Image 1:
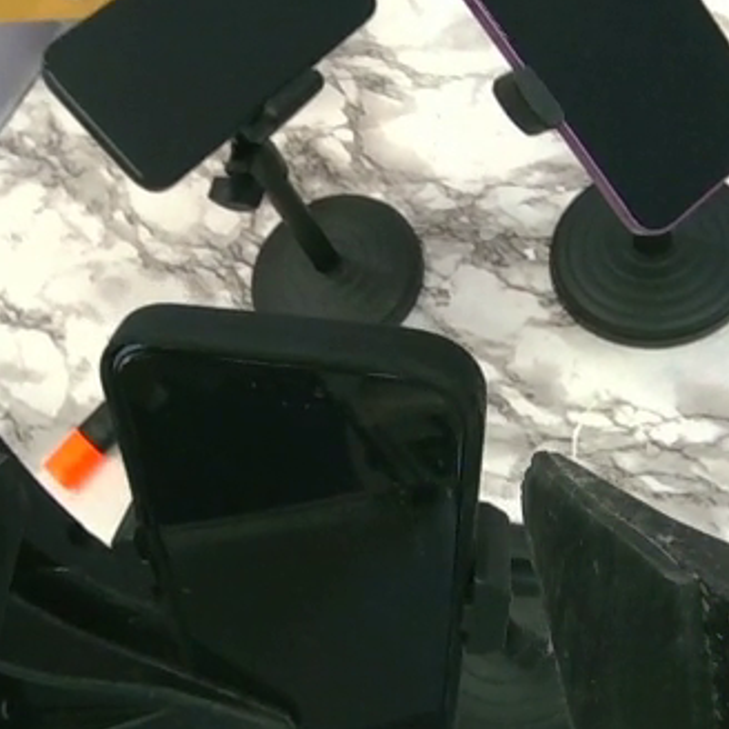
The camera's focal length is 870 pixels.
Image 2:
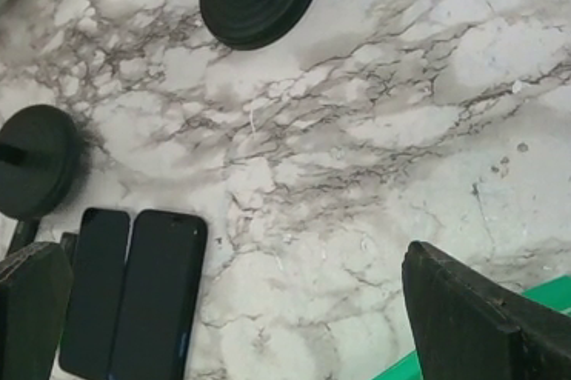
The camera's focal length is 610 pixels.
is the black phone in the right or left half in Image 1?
Left.
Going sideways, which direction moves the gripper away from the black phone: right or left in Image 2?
Right.
